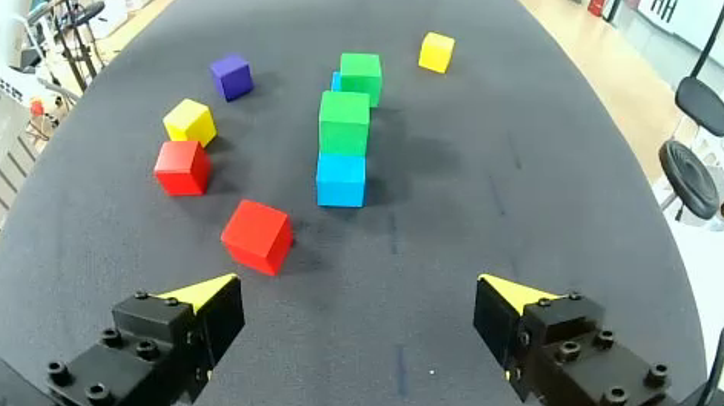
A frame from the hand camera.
(1) If the image centre were the origin and the x-axis pointed left, would the yellow cube @ (187, 123)'s x value be negative or positive?
Solution: Positive.
(2) After a quarter turn to the left, which edge would the red cube @ (181, 169) be closer to, the top or bottom?
Solution: Bottom.
(3) In standard pixel coordinates, does the green cube @ (345, 109) have a larger x-coordinate than the red cube @ (181, 169)?
Solution: Yes.
(4) If a laser pointer's dot moved from the green cube @ (345, 109) to the yellow cube @ (187, 123) on a screen displaying this picture, would it travel left or right?
Solution: Left.
